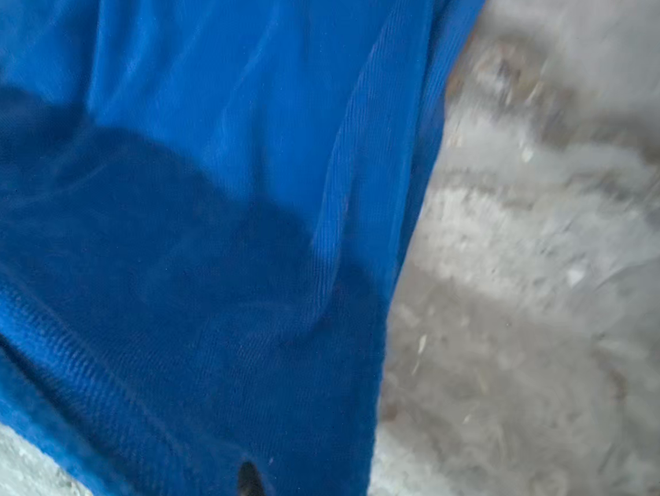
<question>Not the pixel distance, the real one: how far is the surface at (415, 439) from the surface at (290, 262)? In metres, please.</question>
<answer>0.081 m</answer>
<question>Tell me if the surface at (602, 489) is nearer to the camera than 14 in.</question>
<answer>Yes</answer>
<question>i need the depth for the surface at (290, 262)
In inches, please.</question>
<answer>6.4 in</answer>
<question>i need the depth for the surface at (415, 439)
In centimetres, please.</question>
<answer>16.2 cm</answer>
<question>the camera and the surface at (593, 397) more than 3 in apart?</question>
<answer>Yes</answer>
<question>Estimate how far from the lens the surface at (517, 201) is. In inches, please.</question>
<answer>6.9 in</answer>
